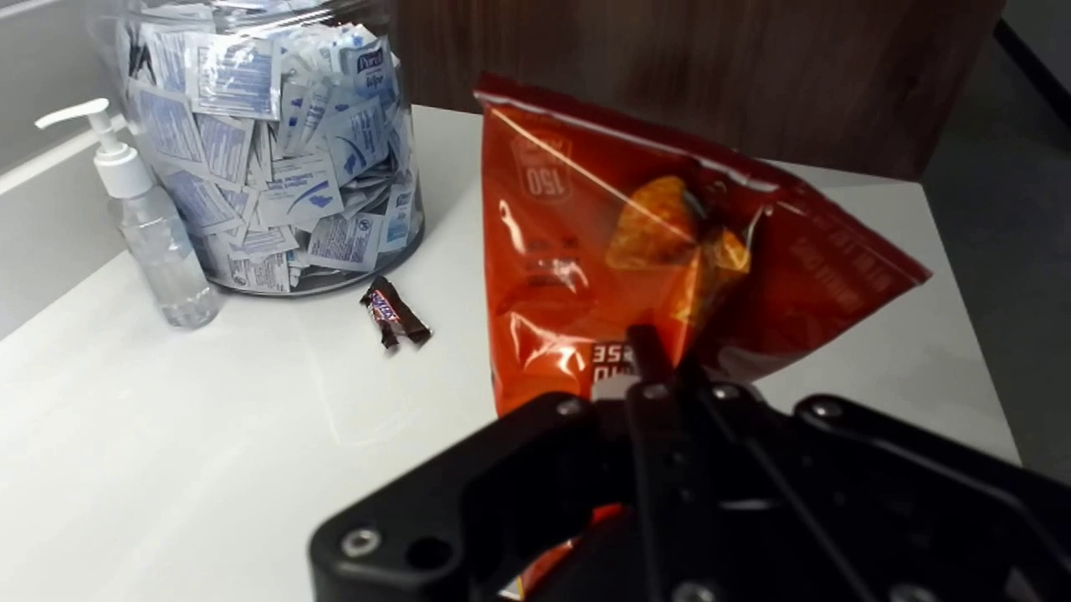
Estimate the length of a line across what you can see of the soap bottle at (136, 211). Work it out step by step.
True span ≈ 17.9 cm
Opposite edges: (67, 108), (210, 321)
Span in the image = √((210 − 67)² + (321 − 108)²) = 257 px
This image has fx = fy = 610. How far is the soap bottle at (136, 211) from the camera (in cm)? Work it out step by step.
Depth = focal length × true span ÷ span in the image = 610 × 17.9 ÷ 257 = 42.5 cm
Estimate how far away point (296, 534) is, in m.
0.37
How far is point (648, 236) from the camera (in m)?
0.15
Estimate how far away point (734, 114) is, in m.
0.74
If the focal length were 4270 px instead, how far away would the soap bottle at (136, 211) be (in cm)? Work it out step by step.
Depth = focal length × true span ÷ span in the image = 4270 × 17.9 ÷ 257 = 297.4 cm
